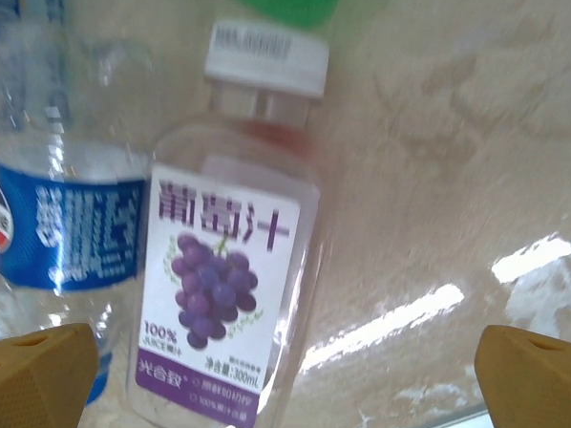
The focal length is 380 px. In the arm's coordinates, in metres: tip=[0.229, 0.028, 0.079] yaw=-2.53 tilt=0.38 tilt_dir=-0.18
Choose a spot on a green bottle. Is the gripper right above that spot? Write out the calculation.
Green bottle: pixel (297, 3)
Where the gripper would land: (331, 255)
Gap right in the picture ≈ -0.004 m
Gap up in the picture ≈ 0.086 m
Picture right, in the arm's axes = (cos(yaw), sin(yaw)) = (cos(-2.53), sin(-2.53)) = (-0.819, -0.574)
Picture up, in the arm's axes = (-sin(yaw), cos(yaw)) = (0.574, -0.819)
Move = gap right · picture right + gap up · picture up = -0.004 · (-0.819, -0.574) + 0.086 · (0.574, -0.819) = (0.053, -0.068) m
New position = tip + move = (0.229, 0.028) + (0.053, -0.068) = (0.282, -0.040) m
Length of the move = √(0.053² + (-0.068)²) = 0.086 m
Lined up (within 0.02 m)? 0.086 ≥ 0.02, so no
